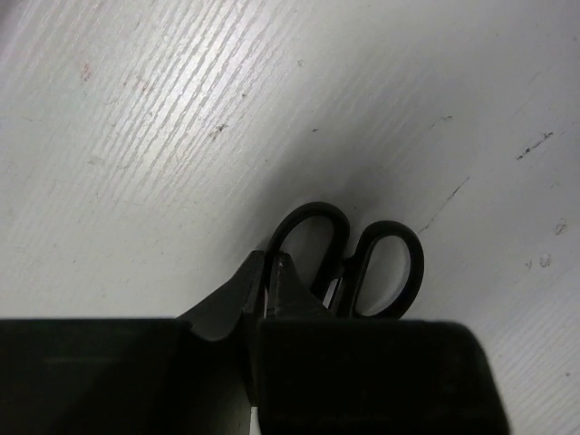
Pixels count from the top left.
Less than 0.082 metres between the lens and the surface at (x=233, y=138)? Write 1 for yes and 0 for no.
0

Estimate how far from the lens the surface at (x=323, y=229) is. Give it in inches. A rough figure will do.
About 6 inches.

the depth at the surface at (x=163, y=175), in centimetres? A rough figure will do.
14 centimetres from the camera.

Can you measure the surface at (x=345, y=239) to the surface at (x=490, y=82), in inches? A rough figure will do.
Somewhere around 3 inches.

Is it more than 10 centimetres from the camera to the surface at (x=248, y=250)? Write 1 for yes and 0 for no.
1

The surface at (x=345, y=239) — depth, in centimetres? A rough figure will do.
Close to 15 centimetres.

